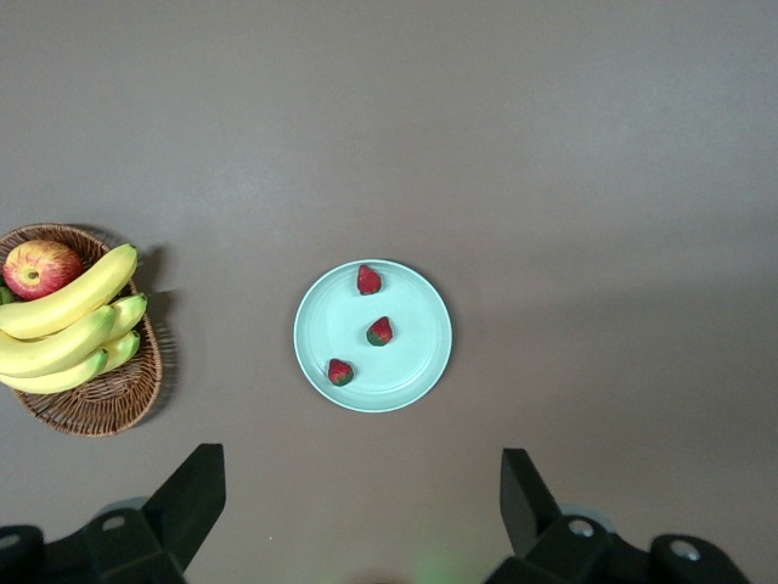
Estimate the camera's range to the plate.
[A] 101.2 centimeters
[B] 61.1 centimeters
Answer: B
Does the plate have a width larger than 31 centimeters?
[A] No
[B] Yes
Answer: A
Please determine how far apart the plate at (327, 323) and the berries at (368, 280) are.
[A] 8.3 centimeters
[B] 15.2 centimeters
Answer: A
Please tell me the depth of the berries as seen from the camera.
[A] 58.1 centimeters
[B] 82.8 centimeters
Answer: A
